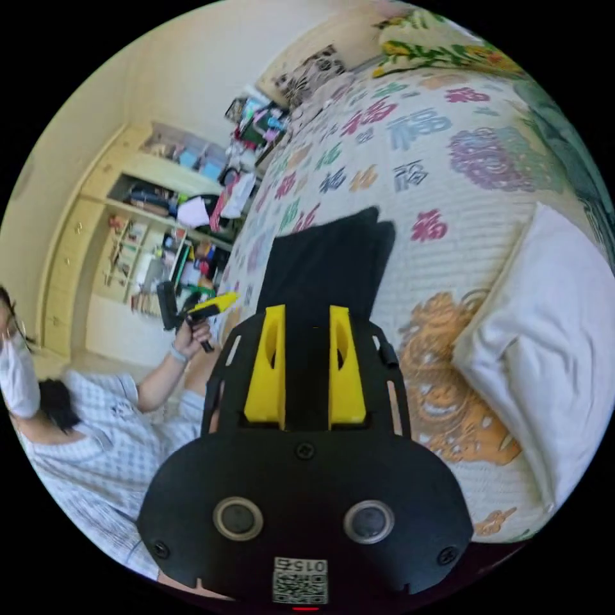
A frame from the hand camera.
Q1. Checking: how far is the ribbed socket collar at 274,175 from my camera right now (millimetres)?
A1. I'd need a view that shows the ribbed socket collar, and this one doesn't.

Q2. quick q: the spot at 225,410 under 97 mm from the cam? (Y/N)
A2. Y

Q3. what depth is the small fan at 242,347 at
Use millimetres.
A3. There isn't a small fan in this view.

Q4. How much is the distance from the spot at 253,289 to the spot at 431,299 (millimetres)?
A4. roughly 494 mm

